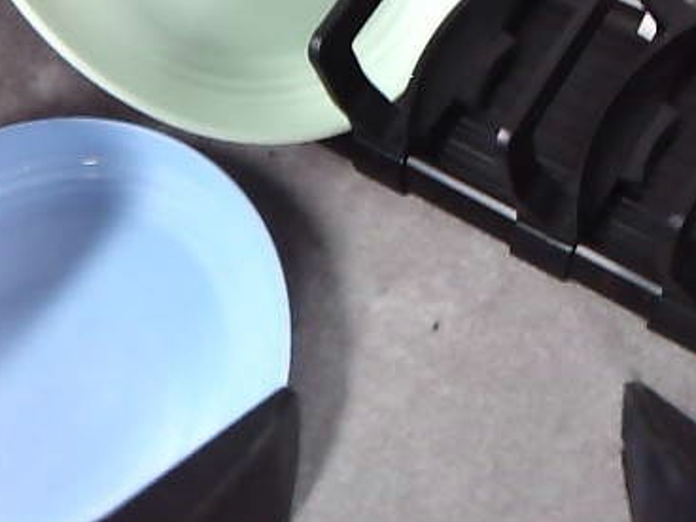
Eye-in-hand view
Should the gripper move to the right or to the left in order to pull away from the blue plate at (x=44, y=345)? Right.
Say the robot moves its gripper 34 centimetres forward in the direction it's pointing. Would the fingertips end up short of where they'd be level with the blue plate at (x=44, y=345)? No.
